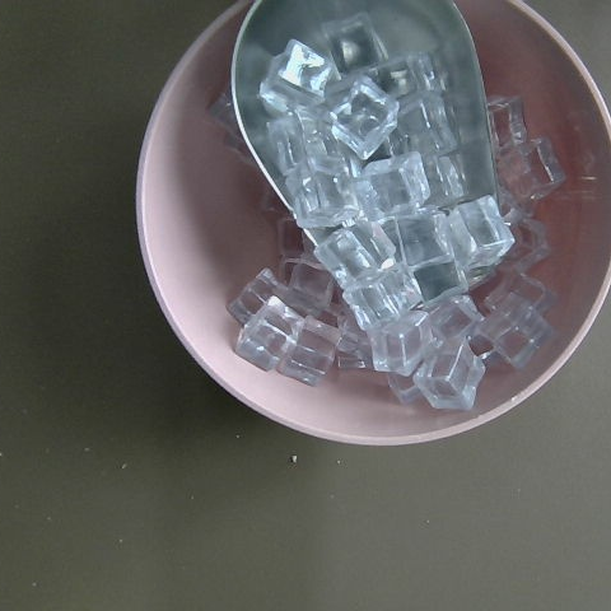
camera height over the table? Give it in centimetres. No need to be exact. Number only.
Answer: 34
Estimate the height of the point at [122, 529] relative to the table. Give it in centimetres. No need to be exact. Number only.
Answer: 0
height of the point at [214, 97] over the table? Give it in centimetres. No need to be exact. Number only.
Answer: 7
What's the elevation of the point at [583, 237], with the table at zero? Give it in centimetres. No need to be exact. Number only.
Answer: 7
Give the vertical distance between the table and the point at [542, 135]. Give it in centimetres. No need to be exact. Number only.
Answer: 6
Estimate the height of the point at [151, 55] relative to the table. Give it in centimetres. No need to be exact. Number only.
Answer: 0
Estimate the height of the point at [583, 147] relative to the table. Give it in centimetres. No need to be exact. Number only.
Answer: 8
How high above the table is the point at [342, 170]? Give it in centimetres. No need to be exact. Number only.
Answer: 9
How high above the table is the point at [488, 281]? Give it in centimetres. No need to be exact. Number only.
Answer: 6
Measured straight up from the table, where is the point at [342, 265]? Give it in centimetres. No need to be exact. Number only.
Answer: 9
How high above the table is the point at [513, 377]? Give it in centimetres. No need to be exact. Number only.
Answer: 8
